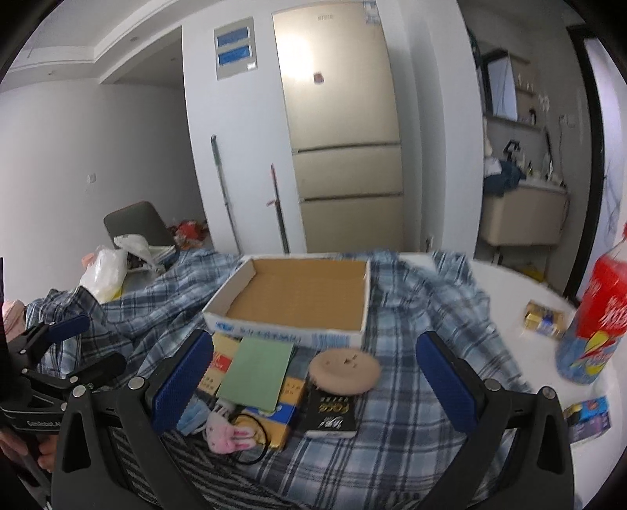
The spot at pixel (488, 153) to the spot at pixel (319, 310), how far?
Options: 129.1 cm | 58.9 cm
129.1 cm
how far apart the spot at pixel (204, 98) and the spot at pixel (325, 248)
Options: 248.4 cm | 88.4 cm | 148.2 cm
148.2 cm
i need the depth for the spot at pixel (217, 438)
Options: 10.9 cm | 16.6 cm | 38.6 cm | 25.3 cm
16.6 cm
